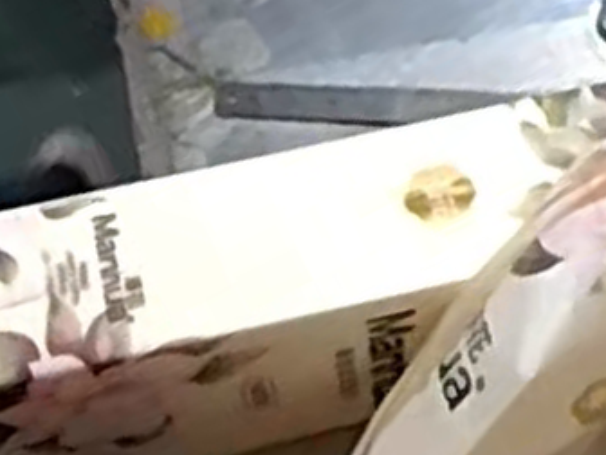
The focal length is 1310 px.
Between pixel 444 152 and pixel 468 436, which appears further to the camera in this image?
pixel 444 152

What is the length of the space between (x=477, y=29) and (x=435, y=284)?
29.9 centimetres

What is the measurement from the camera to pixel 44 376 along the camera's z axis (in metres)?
0.584

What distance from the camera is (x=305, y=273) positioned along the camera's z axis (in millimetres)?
602

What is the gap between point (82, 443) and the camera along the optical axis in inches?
25.69

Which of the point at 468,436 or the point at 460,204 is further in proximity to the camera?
the point at 460,204

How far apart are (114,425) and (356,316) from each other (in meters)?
0.132

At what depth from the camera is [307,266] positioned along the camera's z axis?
60.4 centimetres

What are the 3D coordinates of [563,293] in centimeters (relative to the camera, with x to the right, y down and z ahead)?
(10.9, 2.7, 53.9)

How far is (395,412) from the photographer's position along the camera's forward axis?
1.982ft

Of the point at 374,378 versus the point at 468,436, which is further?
the point at 374,378

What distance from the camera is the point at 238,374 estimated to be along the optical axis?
62.8cm

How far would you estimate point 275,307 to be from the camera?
59.6 centimetres

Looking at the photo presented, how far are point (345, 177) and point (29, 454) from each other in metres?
0.204

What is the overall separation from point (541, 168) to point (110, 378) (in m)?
0.224

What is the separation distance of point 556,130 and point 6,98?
116.0 centimetres

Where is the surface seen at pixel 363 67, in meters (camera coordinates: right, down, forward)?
(0.039, -0.103, 0.842)

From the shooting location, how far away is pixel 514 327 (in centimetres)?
55.3

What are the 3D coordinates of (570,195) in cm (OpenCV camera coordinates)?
(11.6, -1.4, 55.8)

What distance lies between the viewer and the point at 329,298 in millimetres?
596

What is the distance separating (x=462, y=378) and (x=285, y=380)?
0.107 meters
